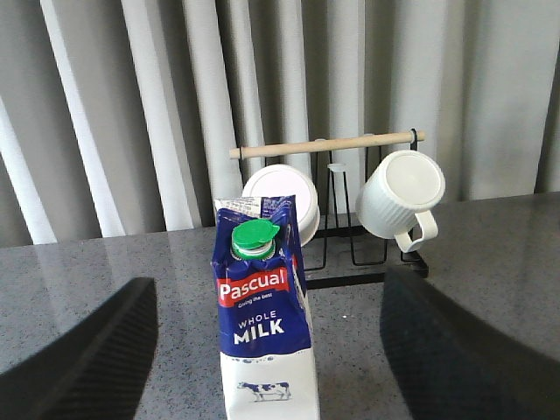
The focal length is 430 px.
Looking at the milk at (262, 323) and the point at (545, 325), the one further back is the point at (545, 325).
The distance between the lens and the point at (251, 60) is 0.597 m.
The difference in camera distance, the point at (474, 182) minus the point at (381, 406), is 0.373 m.
Comparing how far the point at (185, 274) and the point at (268, 321) are from the camera, the farther is the point at (185, 274).
The camera is separated from the point at (183, 123) by 0.664 m.
The distance of the point at (251, 60) from the milk at (262, 323) is about 0.404 m.
